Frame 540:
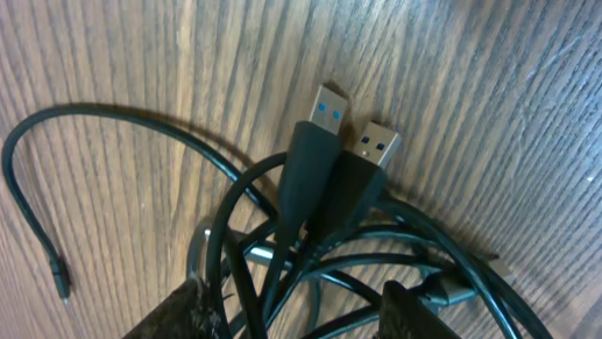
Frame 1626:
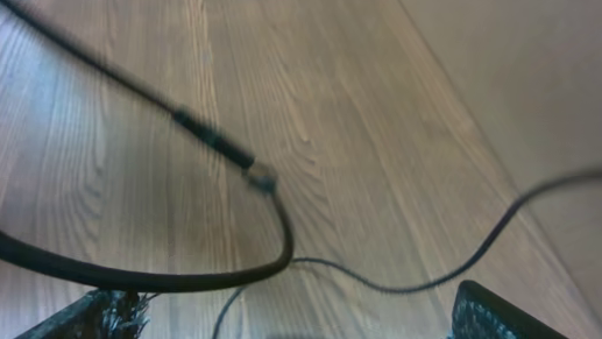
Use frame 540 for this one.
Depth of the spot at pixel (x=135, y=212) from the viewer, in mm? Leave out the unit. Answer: 192
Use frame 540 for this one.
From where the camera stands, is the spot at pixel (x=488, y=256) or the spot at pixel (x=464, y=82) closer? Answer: spot at pixel (x=464, y=82)
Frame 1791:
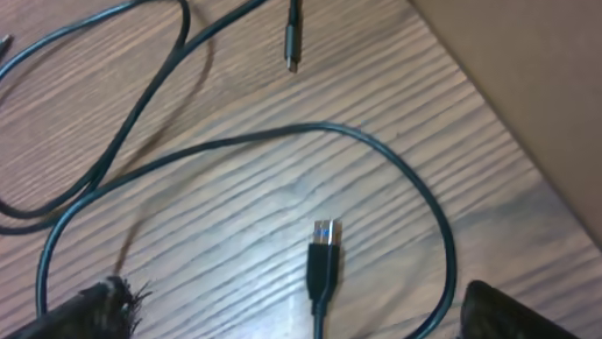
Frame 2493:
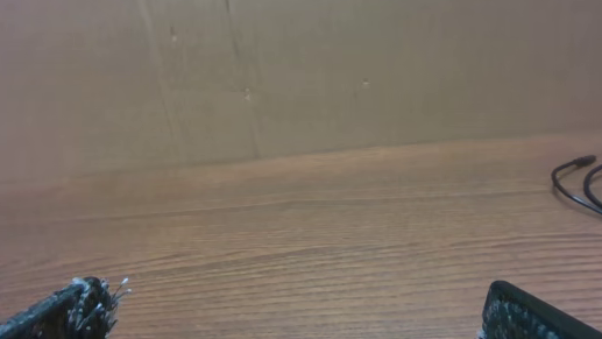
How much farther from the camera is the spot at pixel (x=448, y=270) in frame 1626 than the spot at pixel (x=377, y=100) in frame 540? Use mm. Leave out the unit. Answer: 321
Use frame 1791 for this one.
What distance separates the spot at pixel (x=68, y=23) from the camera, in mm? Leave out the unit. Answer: 275
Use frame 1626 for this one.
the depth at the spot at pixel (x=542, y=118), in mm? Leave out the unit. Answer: 447
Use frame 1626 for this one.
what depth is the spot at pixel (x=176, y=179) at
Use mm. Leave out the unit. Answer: 503
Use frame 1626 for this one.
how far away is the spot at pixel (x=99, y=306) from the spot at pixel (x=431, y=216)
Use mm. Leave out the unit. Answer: 458
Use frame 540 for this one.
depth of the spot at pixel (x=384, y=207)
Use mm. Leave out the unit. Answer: 129
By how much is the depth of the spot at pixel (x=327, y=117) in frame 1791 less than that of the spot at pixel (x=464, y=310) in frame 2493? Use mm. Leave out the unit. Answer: 90
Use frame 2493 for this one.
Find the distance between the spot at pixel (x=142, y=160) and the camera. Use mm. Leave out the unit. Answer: 703
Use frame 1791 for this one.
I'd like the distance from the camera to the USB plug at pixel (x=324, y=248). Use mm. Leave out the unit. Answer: 202
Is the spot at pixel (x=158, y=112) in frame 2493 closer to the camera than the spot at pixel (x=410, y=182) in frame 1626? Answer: Nope.
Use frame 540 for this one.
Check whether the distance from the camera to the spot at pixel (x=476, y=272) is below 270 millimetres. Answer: Yep.
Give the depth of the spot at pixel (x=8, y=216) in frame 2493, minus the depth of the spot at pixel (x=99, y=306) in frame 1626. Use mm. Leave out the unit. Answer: 540
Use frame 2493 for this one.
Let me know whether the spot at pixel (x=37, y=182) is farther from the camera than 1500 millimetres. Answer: Nope.
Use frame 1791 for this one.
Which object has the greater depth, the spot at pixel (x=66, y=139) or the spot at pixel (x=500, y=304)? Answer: spot at pixel (x=66, y=139)
